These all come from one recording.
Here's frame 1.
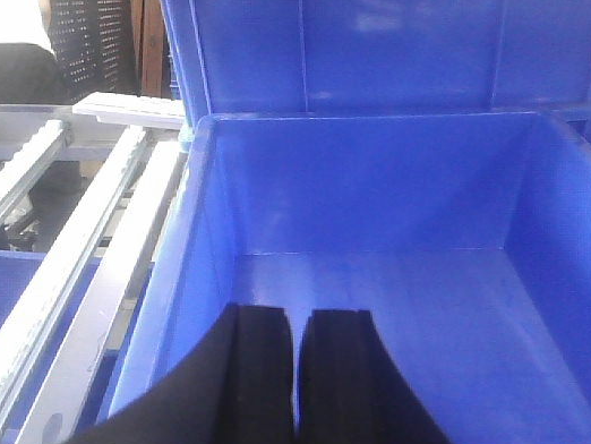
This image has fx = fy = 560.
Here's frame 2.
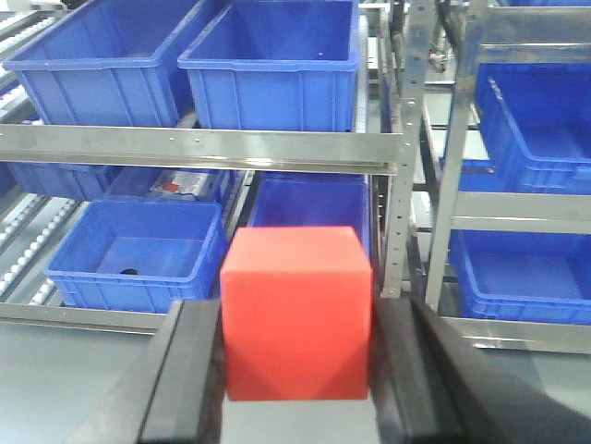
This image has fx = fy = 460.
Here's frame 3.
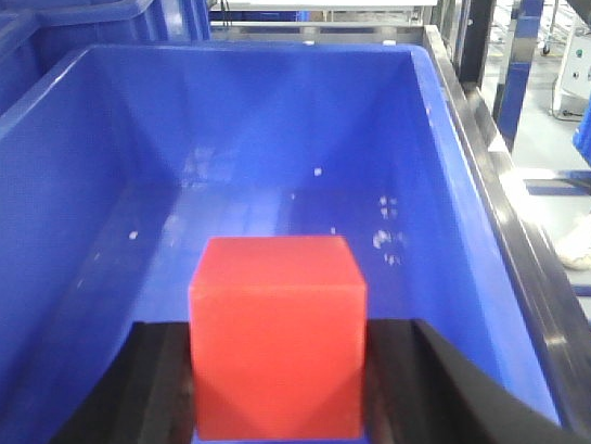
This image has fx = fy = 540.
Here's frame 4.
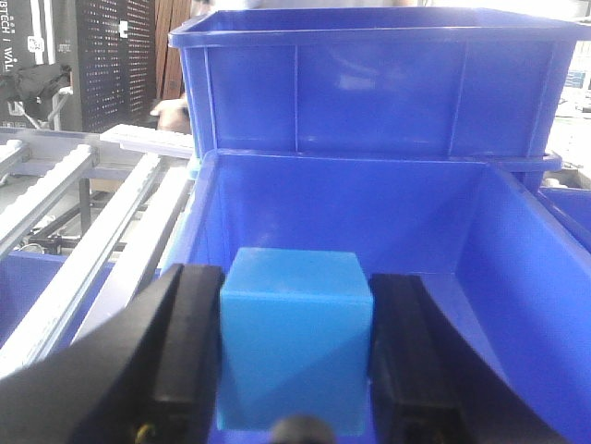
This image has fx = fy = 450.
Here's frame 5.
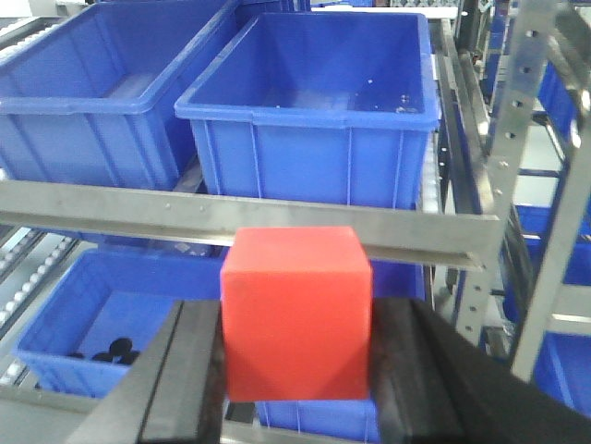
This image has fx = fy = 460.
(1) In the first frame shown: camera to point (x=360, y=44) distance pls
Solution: ~54 cm
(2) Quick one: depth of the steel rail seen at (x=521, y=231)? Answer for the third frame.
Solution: ~53 cm
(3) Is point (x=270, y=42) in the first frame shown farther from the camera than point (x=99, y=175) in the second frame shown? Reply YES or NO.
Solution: NO
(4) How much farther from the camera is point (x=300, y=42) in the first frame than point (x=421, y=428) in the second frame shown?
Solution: 46 cm
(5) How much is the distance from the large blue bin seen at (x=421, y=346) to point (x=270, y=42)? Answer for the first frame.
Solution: ~32 cm
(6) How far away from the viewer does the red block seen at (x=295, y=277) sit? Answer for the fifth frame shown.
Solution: ~10 cm
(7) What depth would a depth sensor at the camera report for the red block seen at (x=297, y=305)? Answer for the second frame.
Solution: ~10 cm
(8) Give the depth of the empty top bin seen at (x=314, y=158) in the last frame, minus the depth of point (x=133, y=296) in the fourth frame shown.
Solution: 11 cm
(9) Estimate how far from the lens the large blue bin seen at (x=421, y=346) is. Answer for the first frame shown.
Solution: ~52 cm
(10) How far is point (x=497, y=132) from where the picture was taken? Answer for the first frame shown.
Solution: ~56 cm
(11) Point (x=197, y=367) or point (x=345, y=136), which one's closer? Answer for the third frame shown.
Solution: point (x=197, y=367)
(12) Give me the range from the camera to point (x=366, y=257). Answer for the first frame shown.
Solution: ~62 cm
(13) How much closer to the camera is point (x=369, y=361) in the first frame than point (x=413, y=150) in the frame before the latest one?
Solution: 46 cm
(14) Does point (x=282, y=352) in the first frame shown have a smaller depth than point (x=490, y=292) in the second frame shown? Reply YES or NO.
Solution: YES
